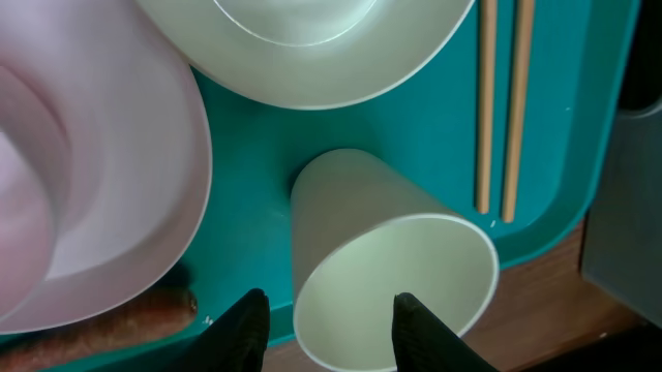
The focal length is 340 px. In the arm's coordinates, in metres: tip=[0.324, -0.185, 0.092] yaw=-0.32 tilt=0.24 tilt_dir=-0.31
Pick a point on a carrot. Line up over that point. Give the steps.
Carrot: pixel (157, 314)
Going straight down, the gripper lands at: (313, 254)
Gap right in the image ≈ -0.073 m
Gap up in the image ≈ -0.064 m
Image right, in the arm's axes = (cos(yaw), sin(yaw)) = (cos(-0.32), sin(-0.32)) = (0.949, -0.315)
Image up, in the arm's axes = (-sin(yaw), cos(yaw)) = (0.315, 0.949)
Move = gap right × image right + gap up × image up = -0.073 × (0.949, -0.315) + (-0.064) × (0.315, 0.949) = (-0.089, -0.038) m
New position = tip + move = (0.324, -0.185) + (-0.089, -0.038) = (0.235, -0.223) m
Length of the move = √((-0.089)² + (-0.038)²) = 0.097 m
Lined up to begin with (within 0.02 m)? 0.097 ≥ 0.02, so no
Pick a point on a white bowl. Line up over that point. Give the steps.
White bowl: pixel (327, 75)
Going straight down, the gripper lands at: (313, 254)
Gap right in the image ≈ 0.015 m
Gap up in the image ≈ 0.052 m
Image right, in the arm's axes = (cos(yaw), sin(yaw)) = (cos(-0.32), sin(-0.32)) = (0.949, -0.315)
Image up, in the arm's axes = (-sin(yaw), cos(yaw)) = (0.315, 0.949)
Move = gap right × image right + gap up × image up = 0.015 × (0.949, -0.315) + 0.052 × (0.315, 0.949) = (0.031, 0.045) m
New position = tip + move = (0.324, -0.185) + (0.031, 0.045) = (0.355, -0.140) m
Length of the move = √(0.031² + 0.045²) = 0.055 m
Lined up to begin with (within 0.02 m)? 0.055 ≥ 0.02, so no
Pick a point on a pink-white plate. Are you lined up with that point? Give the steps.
Pink-white plate: pixel (84, 48)
Going straight down, the gripper lands at: (313, 254)
Gap right in the image ≈ -0.079 m
Gap up in the image ≈ 0.062 m
Image right, in the arm's axes = (cos(yaw), sin(yaw)) = (cos(-0.32), sin(-0.32)) = (0.949, -0.315)
Image up, in the arm's axes = (-sin(yaw), cos(yaw)) = (0.315, 0.949)
Move = gap right × image right + gap up × image up = -0.079 × (0.949, -0.315) + 0.062 × (0.315, 0.949) = (-0.055, 0.084) m
New position = tip + move = (0.324, -0.185) + (-0.055, 0.084) = (0.269, -0.101) m
Length of the move = √((-0.055)² + 0.084²) = 0.100 m
Lined up (within 0.02 m)? 0.100 ≥ 0.02, so no
